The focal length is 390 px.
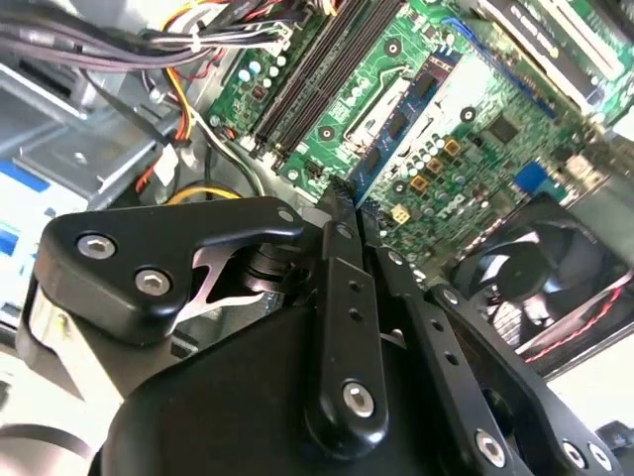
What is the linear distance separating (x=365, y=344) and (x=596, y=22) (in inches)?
11.46

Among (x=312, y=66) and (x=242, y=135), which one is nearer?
(x=312, y=66)

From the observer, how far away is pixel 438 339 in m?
0.086

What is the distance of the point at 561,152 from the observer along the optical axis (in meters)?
0.295

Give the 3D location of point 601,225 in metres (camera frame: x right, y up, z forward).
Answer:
(0.185, 0.007, 0.251)

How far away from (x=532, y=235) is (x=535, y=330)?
69mm

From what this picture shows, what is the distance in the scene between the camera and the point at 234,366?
0.220ft

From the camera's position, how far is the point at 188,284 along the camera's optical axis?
76mm

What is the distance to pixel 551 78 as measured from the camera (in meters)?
0.207

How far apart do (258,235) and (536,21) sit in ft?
0.628

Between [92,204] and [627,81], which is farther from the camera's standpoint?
[627,81]

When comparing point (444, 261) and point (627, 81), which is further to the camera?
point (444, 261)

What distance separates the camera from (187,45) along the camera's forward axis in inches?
8.18

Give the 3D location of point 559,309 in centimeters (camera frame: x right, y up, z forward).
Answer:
(13.2, -4.0, 21.1)

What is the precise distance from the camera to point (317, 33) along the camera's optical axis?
25.7cm

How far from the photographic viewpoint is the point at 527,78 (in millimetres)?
236

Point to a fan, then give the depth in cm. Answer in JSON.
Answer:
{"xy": [535, 269], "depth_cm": 23.9}

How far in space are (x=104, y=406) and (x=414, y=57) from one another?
27.4cm
